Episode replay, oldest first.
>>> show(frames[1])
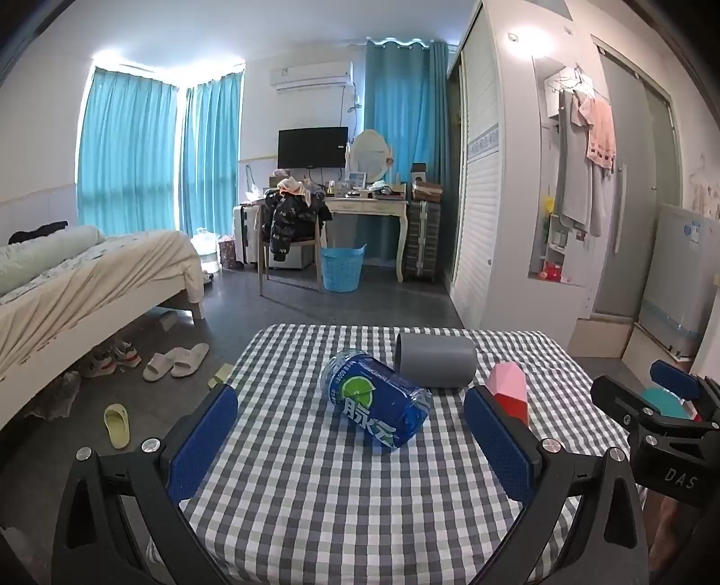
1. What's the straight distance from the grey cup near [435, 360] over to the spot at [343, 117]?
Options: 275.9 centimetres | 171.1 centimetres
275.9 centimetres
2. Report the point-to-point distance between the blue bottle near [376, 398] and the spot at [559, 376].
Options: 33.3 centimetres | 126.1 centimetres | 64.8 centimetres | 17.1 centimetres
33.3 centimetres
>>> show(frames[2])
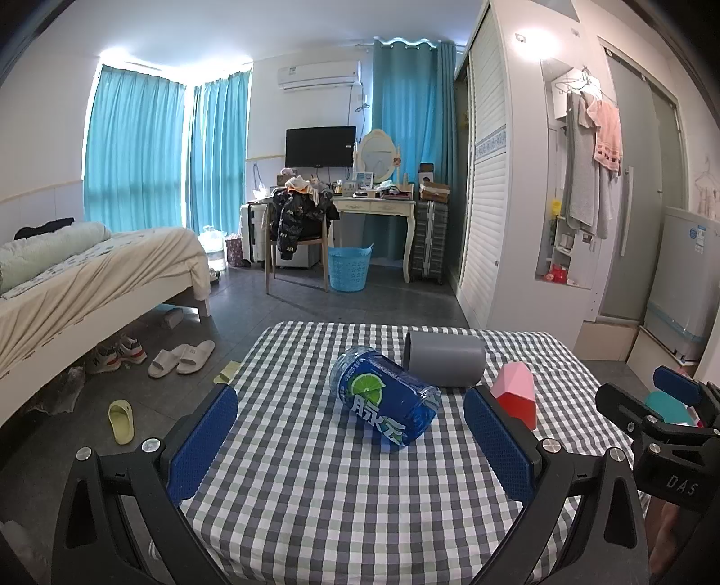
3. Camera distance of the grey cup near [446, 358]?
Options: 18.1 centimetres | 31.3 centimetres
31.3 centimetres
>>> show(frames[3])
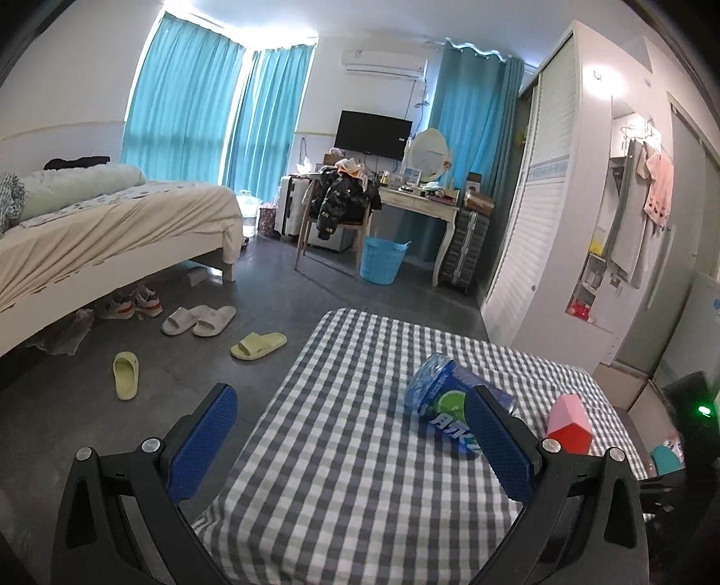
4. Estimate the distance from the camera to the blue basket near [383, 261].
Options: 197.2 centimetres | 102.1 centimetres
197.2 centimetres
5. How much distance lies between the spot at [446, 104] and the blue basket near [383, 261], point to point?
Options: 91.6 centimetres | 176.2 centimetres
176.2 centimetres
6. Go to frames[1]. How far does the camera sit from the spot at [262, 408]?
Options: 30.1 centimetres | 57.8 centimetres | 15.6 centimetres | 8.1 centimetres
30.1 centimetres
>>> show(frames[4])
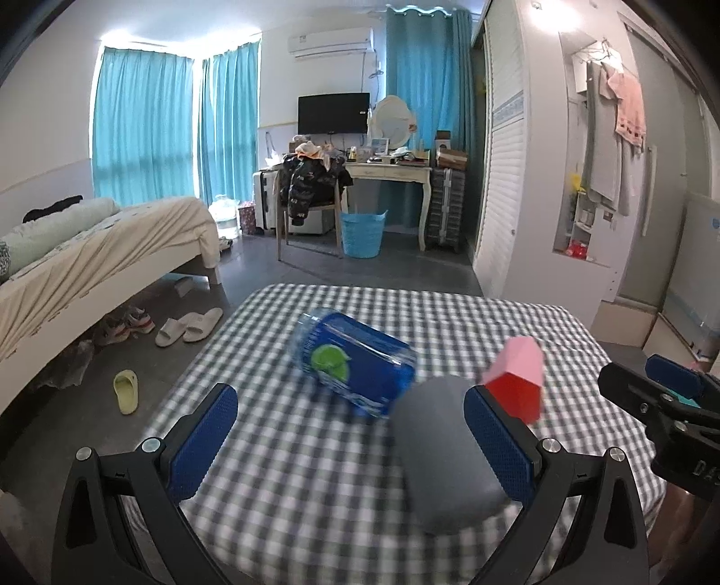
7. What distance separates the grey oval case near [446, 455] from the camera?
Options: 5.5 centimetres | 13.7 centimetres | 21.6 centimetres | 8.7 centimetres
13.7 centimetres
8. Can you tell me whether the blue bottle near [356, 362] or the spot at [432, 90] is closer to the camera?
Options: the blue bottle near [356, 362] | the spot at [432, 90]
the blue bottle near [356, 362]
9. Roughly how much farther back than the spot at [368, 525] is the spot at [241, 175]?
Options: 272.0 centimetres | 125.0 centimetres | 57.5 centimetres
272.0 centimetres
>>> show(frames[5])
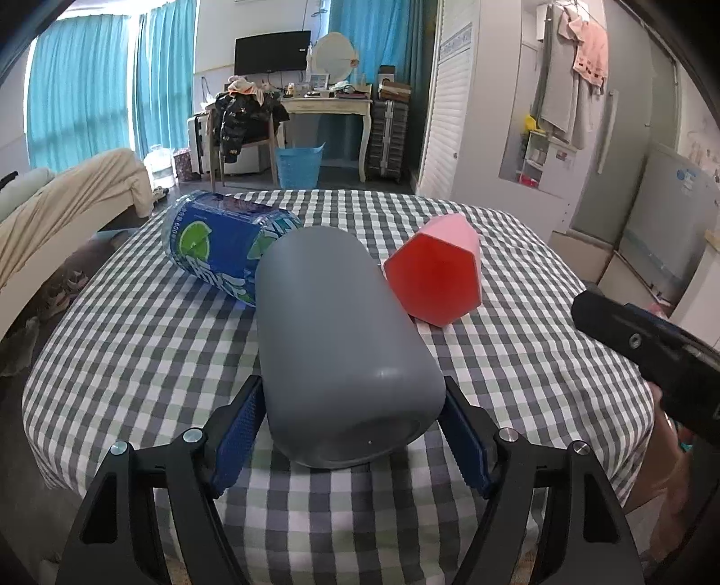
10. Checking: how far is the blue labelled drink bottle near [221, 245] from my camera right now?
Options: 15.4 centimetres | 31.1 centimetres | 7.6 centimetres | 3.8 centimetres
15.4 centimetres
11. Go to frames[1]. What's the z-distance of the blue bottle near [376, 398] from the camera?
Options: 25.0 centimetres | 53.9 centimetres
25.0 centimetres
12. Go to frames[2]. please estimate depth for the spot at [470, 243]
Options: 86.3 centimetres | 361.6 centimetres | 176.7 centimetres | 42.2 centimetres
176.7 centimetres
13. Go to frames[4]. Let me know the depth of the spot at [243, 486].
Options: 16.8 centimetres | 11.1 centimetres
16.8 centimetres
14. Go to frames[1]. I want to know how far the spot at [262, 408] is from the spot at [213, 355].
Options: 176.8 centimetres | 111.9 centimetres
111.9 centimetres
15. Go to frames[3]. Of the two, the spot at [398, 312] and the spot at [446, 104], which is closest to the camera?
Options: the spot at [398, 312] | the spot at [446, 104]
the spot at [398, 312]
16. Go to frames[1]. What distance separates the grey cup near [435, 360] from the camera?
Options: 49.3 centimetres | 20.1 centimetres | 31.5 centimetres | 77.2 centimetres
31.5 centimetres
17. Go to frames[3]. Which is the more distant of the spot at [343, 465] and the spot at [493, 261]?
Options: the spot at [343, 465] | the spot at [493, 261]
the spot at [493, 261]
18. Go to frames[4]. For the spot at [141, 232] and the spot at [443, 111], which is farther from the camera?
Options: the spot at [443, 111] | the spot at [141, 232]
the spot at [443, 111]
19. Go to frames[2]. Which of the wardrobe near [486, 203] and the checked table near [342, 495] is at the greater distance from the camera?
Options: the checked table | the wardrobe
the wardrobe
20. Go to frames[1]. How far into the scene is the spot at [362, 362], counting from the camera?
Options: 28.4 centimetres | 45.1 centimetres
28.4 centimetres
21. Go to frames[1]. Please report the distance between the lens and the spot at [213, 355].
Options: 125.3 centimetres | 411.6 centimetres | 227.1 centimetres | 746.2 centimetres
125.3 centimetres
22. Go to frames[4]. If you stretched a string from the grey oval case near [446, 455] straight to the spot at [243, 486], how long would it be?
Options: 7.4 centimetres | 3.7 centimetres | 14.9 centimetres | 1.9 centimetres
14.9 centimetres
